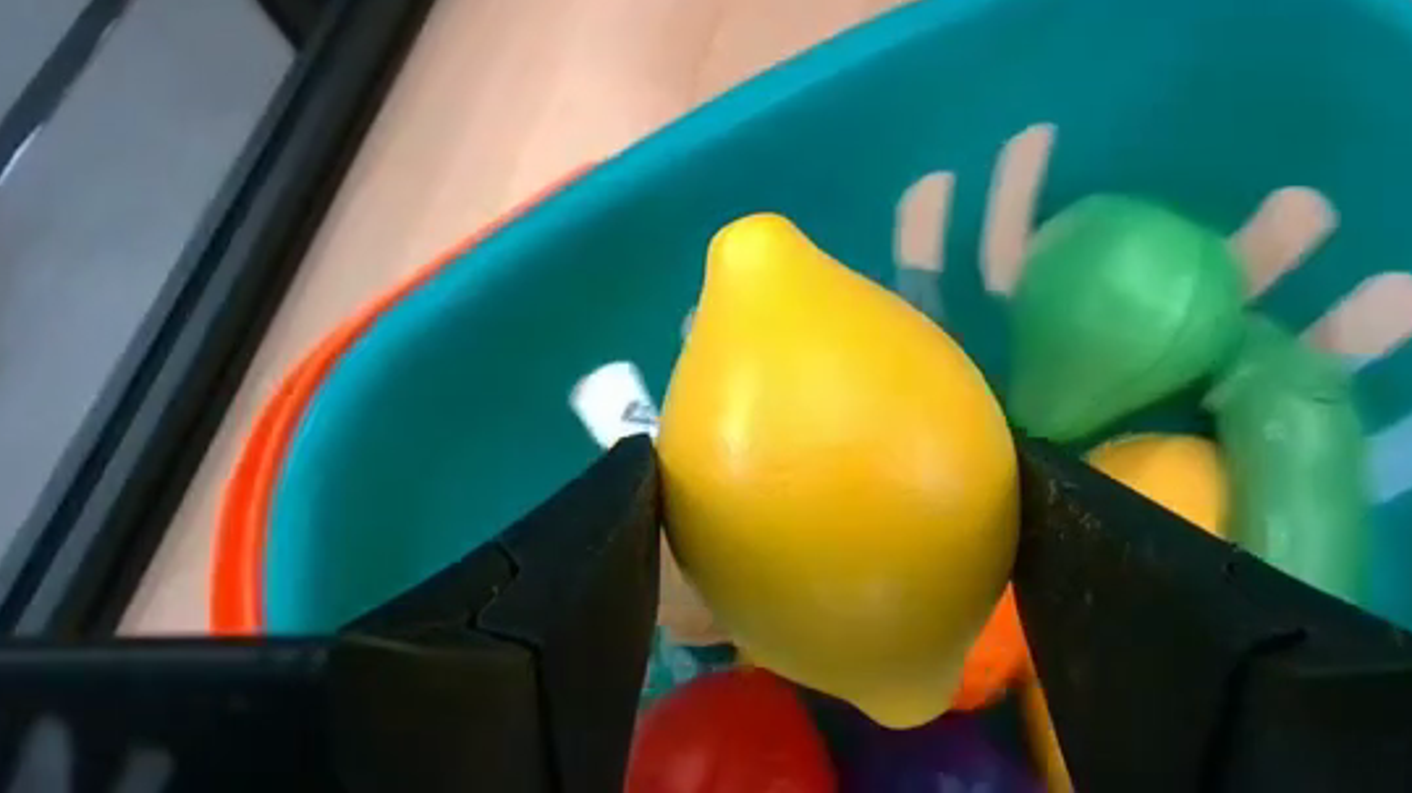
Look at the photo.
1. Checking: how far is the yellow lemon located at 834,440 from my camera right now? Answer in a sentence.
Relative to the camera, the yellow lemon located at 834,440 sits at a depth of 9.0 centimeters.
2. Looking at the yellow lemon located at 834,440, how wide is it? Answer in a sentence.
Side to side, the width of the yellow lemon located at 834,440 is about 4.3 centimeters.
